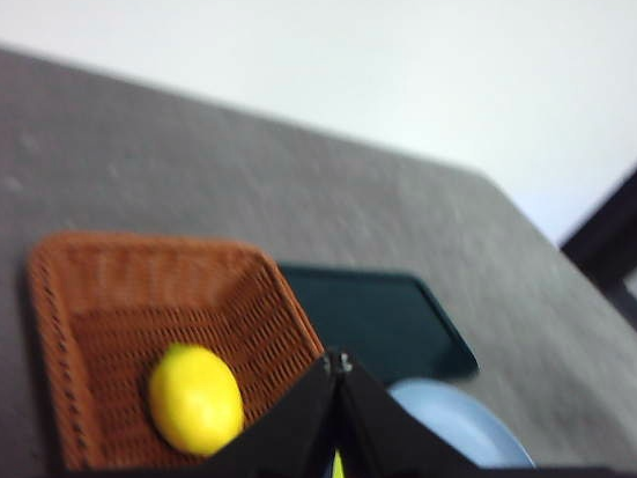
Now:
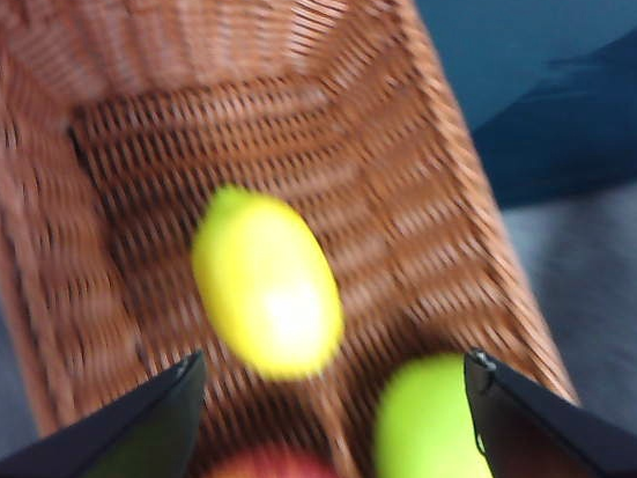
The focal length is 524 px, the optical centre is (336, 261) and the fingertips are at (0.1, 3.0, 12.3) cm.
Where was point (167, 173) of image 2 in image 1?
[129, 351]
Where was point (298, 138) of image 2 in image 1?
[210, 338]
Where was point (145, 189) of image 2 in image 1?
[115, 359]
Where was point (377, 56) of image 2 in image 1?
[260, 295]
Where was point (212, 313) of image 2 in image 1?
[164, 408]
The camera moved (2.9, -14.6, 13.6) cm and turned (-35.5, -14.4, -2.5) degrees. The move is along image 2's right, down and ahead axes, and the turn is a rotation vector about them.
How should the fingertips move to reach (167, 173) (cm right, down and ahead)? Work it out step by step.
In image 1: (129, 351)
Lens distortion: small
With the camera's turn undone = (129, 351) rotated by (35.5, 14.4, 2.5) degrees = (265, 5)
Disparity in y = 5 − 173 = -168 px
Pixels from centre = 5 − 261 = -256 px
Depth = (focal length × move down − pixels from centre × move ahead) / disparity = (524 × (-14.6) − (-256) × 13.6) / (-168) = (-7650.4 − (-3481.6)) / (-168) = -4168.8 / (-168) = 24.8 cm
Right of the camera = (x − centre x) × depth / focal length = (167 − 336) × 24.8 / 524 = -8.0 cm
Down from the camera = (y − centre y) × depth / focal length = (173 − 261) × 24.8 / 524 = -4.2 cm
From the fingertips = (right, down, depth) − fingertips = (-8.0, -4.2, 24.8) − (0.1, 3.0, 12.3) = (-8.1, -7.2, 12.5) cm
If I closed now, would that point be between the fingertips? no
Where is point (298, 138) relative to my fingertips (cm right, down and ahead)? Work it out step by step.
In image 1: (210, 338)
Lens distortion: small
With the camera's turn undone = (210, 338) rotated by (35.5, 14.4, 2.5) degrees = (346, -10)
Disparity in y = -10 − 138 = -148 px
Pixels from centre = -10 − 261 = -271 px
Depth = (focal length × move down − pixels from centre × move ahead) / disparity = (524 × (-14.6) − (-271) × 13.6) / (-148) = (-7650.4 − (-3685.6)) / (-148) = -3964.8 / (-148) = 26.8 cm
Right of the camera = (x − centre x) × depth / focal length = (298 − 336) × 26.8 / 524 = -1.9 cm
Down from the camera = (y − centre y) × depth / focal length = (138 − 261) × 26.8 / 524 = -6.3 cm
From the fingertips = (right, down, depth) − fingertips = (-1.9, -6.3, 26.8) − (0.1, 3.0, 12.3) = (-2.0, -9.3, 14.5) cm
If I closed now, would that point be between the fingertips? no
